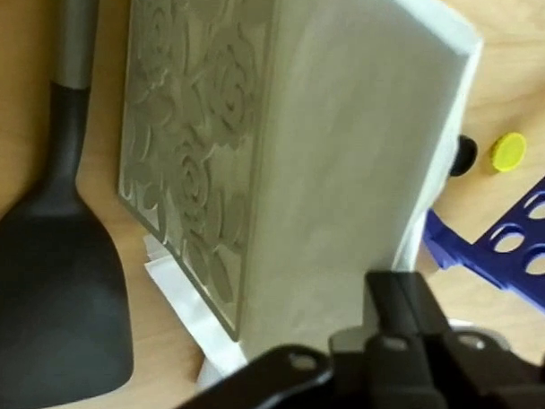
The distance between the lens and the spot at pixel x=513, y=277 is 18.0 inches.
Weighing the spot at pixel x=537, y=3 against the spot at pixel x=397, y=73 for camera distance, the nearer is the spot at pixel x=397, y=73.
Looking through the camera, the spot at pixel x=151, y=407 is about 19.0 inches away.
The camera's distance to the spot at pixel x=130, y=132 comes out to 14.5 inches.
